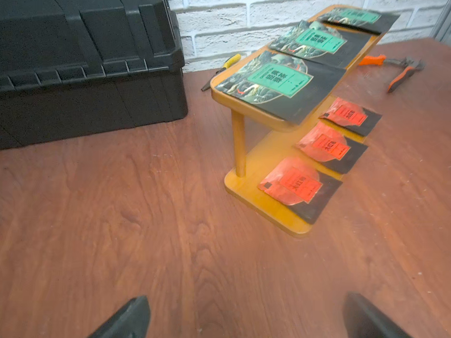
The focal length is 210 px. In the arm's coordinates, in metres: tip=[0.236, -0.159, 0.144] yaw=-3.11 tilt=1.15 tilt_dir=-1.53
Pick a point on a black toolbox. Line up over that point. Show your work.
Black toolbox: at (68, 62)
Going straight down, the gripper lands at: (253, 335)
Gap right in the picture ≈ -0.252 m
Gap up in the picture ≈ 0.289 m
Picture right, in the arm's axes = (cos(yaw), sin(yaw)) = (cos(-3.11), sin(-3.11)) = (-1.000, -0.032)
Picture up, in the arm's axes = (-sin(yaw), cos(yaw)) = (0.032, -1.000)
Move = gap right · picture right + gap up · picture up = -0.252 · (-1.000, -0.032) + 0.289 · (0.032, -1.000) = (0.261, -0.281) m
New position = tip + move = (0.236, -0.159) + (0.261, -0.281) = (0.497, -0.440) m
Length of the move = √(0.261² + (-0.281)²) = 0.384 m
Lined up already (within 0.02 m)? 0.384 ≥ 0.02, so no
